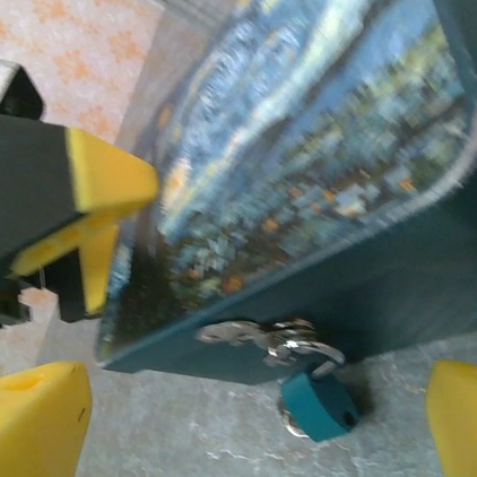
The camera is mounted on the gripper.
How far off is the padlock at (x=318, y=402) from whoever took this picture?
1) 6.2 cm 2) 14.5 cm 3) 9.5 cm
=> 2
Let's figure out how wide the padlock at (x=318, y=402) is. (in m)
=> 0.023 m
